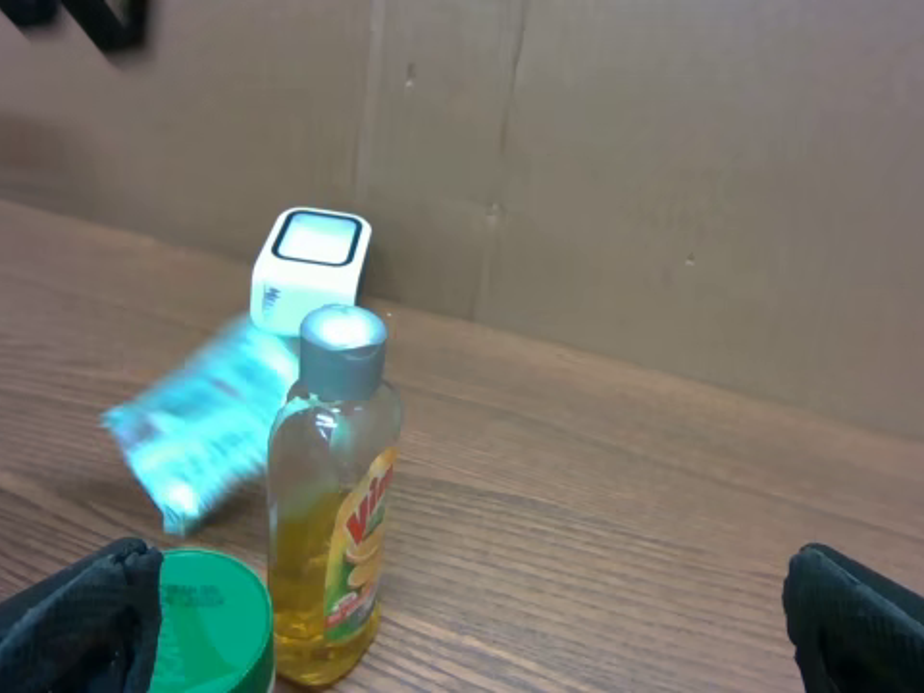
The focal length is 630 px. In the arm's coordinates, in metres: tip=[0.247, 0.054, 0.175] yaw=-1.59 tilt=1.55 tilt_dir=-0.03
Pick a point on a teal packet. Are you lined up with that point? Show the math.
Teal packet: pixel (191, 430)
Going straight down, the gripper lands: below the picture
Gap right in the picture: about -0.140 m
Gap up in the picture: about 0.214 m
Picture right, in the arm's axes = (cos(yaw), sin(yaw)) = (cos(-1.59), sin(-1.59)) = (-0.019, -1.000)
Picture up, in the arm's axes = (-sin(yaw), cos(yaw)) = (1.000, -0.019)
Move = gap right * picture right + gap up * picture up = -0.140 * (-0.019, -1.000) + 0.214 * (1.000, -0.019) = (0.217, 0.136) m
New position = tip + move = (0.247, 0.054) + (0.217, 0.136) = (0.464, 0.190) m
Distance to move = sqrt(0.217^2 + 0.136^2) = 0.256 m
Lined up (within 0.02 m)? 0.256 >= 0.02, so no
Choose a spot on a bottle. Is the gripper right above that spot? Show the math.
Bottle: pixel (341, 416)
Going straight down, the gripper lands: below the picture
Gap right in the picture: about -0.043 m
Gap up in the picture: about 0.120 m
Picture right, in the arm's axes = (cos(yaw), sin(yaw)) = (cos(-1.59), sin(-1.59)) = (-0.019, -1.000)
Picture up, in the arm's axes = (-sin(yaw), cos(yaw)) = (1.000, -0.019)
Move = gap right * picture right + gap up * picture up = -0.043 * (-0.019, -1.000) + 0.120 * (1.000, -0.019) = (0.121, 0.041) m
New position = tip + move = (0.247, 0.054) + (0.121, 0.041) = (0.368, 0.095) m
Distance to move = sqrt(0.121^2 + 0.041^2) = 0.128 m
Lined up (within 0.02 m)? 0.128 >= 0.02, so no
